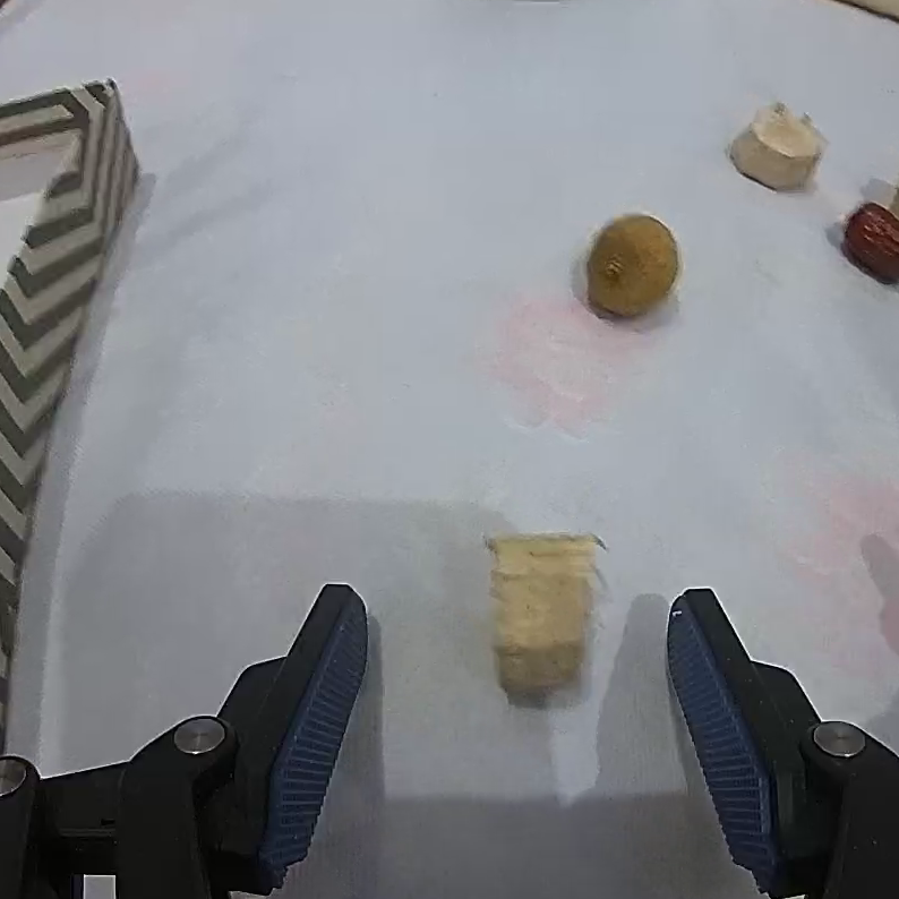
**Question:** Asked to hand over the left-hand one of the two as seen in the picture, which would you give, the dark red jujube or the longan-like brown fruit at 633,265?
**Answer:** The longan-like brown fruit

**Question:** If paper is unrolled rightward across the image from beyond both, which of the longan-like brown fruit at 633,265 or the dark red jujube vanishes under it first?
**Answer:** The longan-like brown fruit

